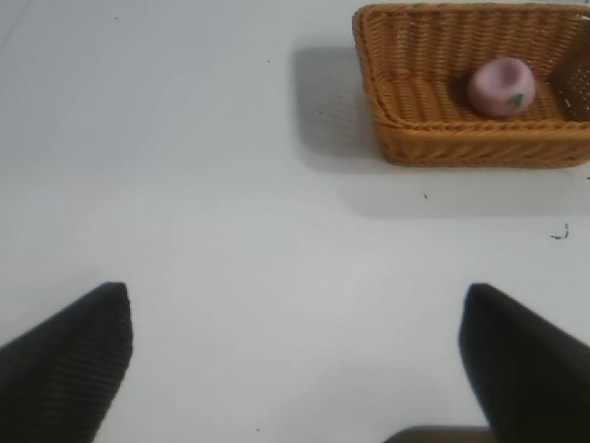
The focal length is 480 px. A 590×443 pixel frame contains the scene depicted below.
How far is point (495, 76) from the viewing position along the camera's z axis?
45.6 centimetres

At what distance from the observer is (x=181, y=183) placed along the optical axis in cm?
41.0

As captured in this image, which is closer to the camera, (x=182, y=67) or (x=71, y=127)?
(x=71, y=127)

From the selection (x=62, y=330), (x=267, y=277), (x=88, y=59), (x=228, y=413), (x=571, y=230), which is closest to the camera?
(x=62, y=330)

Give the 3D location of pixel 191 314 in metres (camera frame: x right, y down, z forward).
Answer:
(-0.079, 0.075, 0.343)

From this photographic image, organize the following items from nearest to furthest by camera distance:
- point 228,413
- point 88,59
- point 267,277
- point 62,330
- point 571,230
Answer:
1. point 62,330
2. point 228,413
3. point 267,277
4. point 571,230
5. point 88,59

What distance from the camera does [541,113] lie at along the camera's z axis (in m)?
0.483

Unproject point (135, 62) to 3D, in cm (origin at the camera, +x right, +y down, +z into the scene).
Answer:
(-17.2, -15.2, 49.7)

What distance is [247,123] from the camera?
458mm

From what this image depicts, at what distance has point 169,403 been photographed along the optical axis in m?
0.307

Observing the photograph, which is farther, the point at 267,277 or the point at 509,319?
the point at 267,277

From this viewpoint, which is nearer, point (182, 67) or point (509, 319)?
point (509, 319)

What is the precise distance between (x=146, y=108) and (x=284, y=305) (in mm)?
241

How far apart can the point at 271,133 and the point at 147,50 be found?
17.6cm

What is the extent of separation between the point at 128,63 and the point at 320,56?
20.2 cm

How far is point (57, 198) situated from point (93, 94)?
127 millimetres

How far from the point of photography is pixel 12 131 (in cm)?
43.0

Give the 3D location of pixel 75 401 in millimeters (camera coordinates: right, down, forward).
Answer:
(-45, 39, 97)

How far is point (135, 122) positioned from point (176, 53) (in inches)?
4.25

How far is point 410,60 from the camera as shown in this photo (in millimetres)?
493

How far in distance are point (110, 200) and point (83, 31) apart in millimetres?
236

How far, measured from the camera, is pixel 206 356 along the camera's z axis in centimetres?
32.6

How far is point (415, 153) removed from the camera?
1.336ft
